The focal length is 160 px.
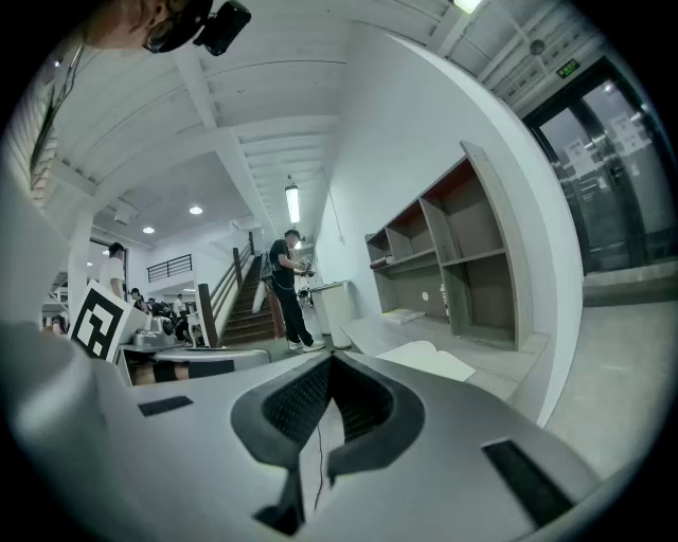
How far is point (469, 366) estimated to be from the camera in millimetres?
306

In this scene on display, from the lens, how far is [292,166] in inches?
82.67

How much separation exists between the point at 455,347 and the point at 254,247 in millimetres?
4203

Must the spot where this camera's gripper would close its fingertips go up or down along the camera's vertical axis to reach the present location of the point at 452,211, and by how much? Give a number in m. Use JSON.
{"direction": "up", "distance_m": 0.305}

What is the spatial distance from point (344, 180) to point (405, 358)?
5.606 ft

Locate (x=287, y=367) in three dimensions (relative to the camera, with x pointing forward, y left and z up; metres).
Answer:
(0.084, 0.028, -0.055)

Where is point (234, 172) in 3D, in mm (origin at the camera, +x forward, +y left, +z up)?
(1670, 1313, 1325)

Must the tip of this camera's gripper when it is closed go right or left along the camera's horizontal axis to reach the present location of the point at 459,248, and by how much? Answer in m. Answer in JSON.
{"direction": "right", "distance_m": 0.506}

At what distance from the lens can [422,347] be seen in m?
0.48

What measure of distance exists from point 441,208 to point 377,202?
0.60 m

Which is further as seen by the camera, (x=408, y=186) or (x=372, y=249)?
(x=372, y=249)

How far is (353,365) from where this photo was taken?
3.50 inches

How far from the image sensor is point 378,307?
1455 mm

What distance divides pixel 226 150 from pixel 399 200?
6.269ft

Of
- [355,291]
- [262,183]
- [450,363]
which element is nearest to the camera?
[450,363]

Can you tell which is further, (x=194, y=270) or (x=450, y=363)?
(x=194, y=270)

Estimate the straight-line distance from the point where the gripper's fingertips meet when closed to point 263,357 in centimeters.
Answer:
6.9

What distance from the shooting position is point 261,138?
1476 millimetres

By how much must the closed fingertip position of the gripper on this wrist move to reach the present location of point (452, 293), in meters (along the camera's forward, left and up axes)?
(0.413, -0.448, -0.023)

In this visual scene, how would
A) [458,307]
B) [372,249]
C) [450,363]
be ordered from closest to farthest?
[450,363] < [458,307] < [372,249]

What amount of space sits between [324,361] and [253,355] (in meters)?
0.07

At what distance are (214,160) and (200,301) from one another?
2.34 meters

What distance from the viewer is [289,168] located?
6.986 ft

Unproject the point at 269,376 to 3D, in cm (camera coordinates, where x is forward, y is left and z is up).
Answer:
(6.9, 3.3, -5.2)

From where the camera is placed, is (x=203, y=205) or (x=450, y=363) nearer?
(x=450, y=363)

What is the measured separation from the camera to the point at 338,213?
202.8cm

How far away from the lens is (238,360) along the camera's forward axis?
116 mm
